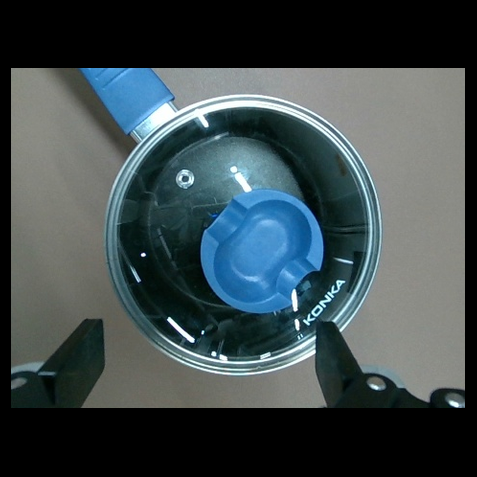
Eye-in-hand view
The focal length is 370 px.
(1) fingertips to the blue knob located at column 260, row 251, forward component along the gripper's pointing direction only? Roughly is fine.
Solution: Around 0.02 meters forward.
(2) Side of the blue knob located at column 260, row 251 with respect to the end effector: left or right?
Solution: It's right for the blue knob located at column 260, row 251.
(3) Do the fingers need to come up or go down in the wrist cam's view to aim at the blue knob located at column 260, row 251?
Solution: Up, in the camera frame.
